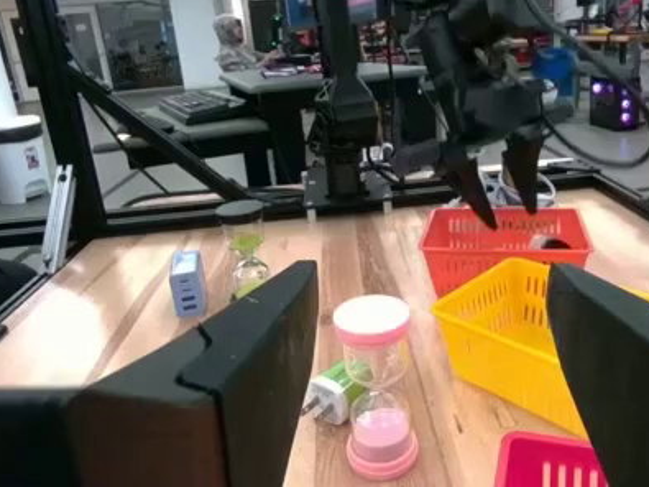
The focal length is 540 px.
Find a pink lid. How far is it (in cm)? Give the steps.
Location: (370, 316)
Edge pixels: (332, 320), (409, 320)
Size in pixels = 409 - 332 = 77 px
True size ≈ 4.3 cm
Depth = focal length · true size / size in pixels = 540 · 4.3 / 77 = 30.2 cm
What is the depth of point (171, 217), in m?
0.755
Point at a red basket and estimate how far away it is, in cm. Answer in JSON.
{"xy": [457, 229], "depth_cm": 58.5}
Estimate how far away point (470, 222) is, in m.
0.582
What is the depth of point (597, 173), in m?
0.799
